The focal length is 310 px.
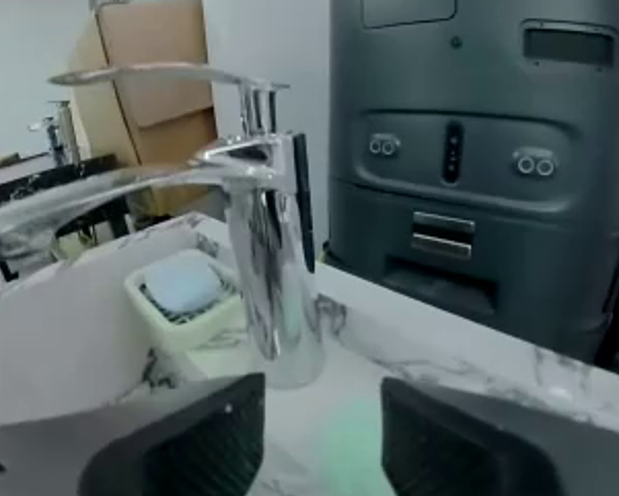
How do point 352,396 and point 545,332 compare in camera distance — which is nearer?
point 352,396

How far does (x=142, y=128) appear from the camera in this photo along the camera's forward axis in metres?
0.581

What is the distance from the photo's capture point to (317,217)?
2.873 ft

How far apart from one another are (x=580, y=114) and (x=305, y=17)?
2.061ft

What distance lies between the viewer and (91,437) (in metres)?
0.050

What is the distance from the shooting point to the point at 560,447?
0.045 metres

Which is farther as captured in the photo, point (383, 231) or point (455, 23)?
point (383, 231)

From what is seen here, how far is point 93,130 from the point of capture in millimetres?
727

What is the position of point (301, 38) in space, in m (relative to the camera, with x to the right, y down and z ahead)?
(-0.024, -0.496, 0.644)

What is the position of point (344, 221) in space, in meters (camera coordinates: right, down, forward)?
(0.069, -0.053, 0.610)

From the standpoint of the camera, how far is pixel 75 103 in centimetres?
77.6

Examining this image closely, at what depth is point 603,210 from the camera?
1.029ft

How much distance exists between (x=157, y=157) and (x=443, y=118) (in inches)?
22.63

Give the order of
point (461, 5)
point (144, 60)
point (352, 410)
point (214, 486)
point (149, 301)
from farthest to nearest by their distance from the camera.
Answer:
1. point (144, 60)
2. point (461, 5)
3. point (149, 301)
4. point (352, 410)
5. point (214, 486)

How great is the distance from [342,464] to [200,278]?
18.4cm

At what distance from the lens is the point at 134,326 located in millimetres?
312

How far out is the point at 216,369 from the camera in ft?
0.658

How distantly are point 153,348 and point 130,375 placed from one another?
4.3 centimetres

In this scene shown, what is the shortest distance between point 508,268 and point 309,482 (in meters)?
0.421

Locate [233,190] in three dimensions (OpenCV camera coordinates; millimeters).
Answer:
(-34, -25, 135)

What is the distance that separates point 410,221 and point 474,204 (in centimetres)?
11.0

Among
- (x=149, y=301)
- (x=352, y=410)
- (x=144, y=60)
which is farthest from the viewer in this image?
(x=144, y=60)

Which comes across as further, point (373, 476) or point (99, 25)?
point (99, 25)
